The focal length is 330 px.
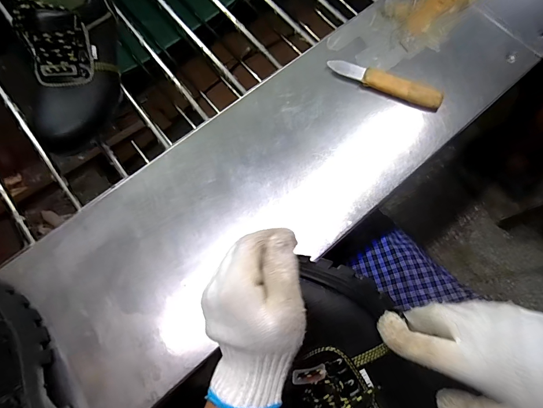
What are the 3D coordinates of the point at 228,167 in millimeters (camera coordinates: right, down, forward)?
(-55, -48, 432)

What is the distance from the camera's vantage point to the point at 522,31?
1.542ft

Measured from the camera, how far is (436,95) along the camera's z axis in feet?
1.398

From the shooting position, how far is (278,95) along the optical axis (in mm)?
457

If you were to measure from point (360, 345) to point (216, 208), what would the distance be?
22.9 cm

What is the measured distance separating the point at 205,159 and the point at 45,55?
23.8cm

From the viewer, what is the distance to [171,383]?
1.207ft

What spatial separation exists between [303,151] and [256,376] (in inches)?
10.52

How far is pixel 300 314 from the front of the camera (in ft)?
0.879

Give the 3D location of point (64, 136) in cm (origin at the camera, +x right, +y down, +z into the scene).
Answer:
(-25.8, -8.6, 43.4)

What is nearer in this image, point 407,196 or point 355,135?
point 355,135

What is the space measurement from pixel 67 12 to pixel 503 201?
128.7 centimetres

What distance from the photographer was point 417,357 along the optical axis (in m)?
0.274

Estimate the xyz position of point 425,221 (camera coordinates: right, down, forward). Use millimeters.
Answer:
(534, 58, 1109)

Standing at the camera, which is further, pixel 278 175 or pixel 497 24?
pixel 497 24

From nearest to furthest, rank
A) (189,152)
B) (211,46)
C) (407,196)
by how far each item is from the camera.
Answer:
(189,152) < (211,46) < (407,196)

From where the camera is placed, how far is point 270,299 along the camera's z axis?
267mm

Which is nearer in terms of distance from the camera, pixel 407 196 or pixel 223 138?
pixel 223 138

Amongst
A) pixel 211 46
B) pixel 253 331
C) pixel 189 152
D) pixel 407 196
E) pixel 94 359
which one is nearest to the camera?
pixel 253 331

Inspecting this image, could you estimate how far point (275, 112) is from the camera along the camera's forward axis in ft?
1.473

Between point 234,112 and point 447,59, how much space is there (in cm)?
32.1

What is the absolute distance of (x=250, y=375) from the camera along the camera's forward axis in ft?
0.910

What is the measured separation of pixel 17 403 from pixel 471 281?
112.1cm
